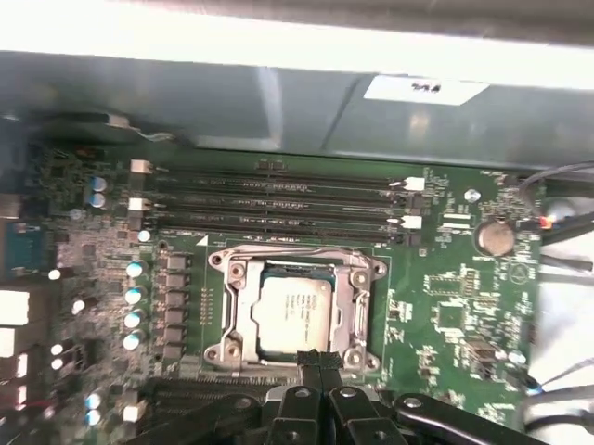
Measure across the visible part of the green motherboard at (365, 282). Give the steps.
Real size ≈ 28.6 cm
Opposite edges: (62, 295), (536, 275)
Size in pixels = √((536 - 62)² + (295 - 275)²) = 474 px
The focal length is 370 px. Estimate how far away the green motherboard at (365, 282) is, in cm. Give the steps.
Distance from the camera = focal length × real size / size in pixels = 370 × 28.6 / 474 = 22.3 cm
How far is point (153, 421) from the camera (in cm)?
21.4
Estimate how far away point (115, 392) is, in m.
0.220
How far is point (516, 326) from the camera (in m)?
0.223
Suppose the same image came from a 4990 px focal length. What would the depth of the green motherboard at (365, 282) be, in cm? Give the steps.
Distance from the camera = focal length × real size / size in pixels = 4990 × 28.6 / 474 = 301.1 cm
